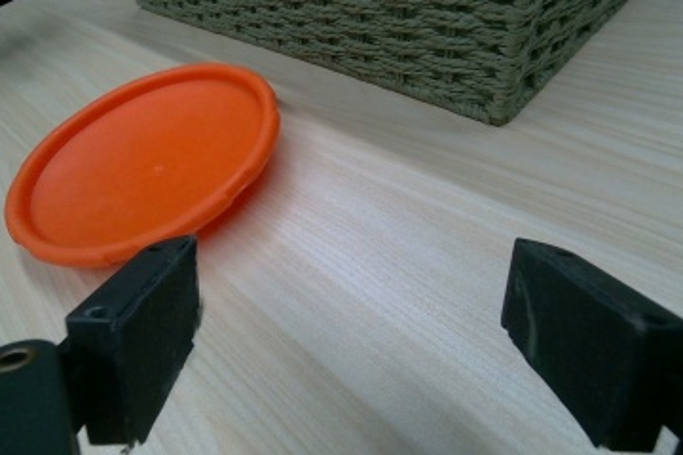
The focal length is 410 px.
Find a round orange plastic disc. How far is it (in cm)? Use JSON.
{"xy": [141, 167], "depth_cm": 23.2}
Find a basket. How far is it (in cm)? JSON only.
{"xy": [469, 54], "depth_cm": 18.6}
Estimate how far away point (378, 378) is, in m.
0.140
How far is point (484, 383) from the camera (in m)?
0.132
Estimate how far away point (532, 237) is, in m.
0.160
